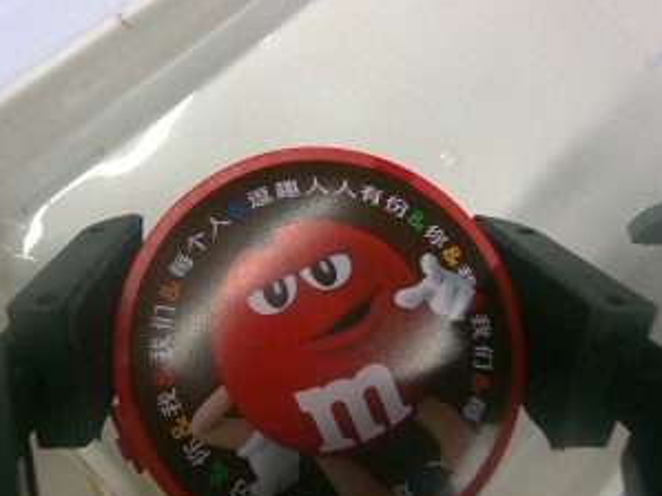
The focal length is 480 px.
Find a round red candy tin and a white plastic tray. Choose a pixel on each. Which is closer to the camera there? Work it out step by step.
Round red candy tin: pixel (319, 353), depth: about 8.1 cm
White plastic tray: pixel (554, 100), depth: about 20.4 cm
Comparison: 8.1 < 20.4
Closer: round red candy tin
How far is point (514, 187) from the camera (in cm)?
19.5
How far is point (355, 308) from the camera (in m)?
0.082
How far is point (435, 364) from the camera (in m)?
0.082
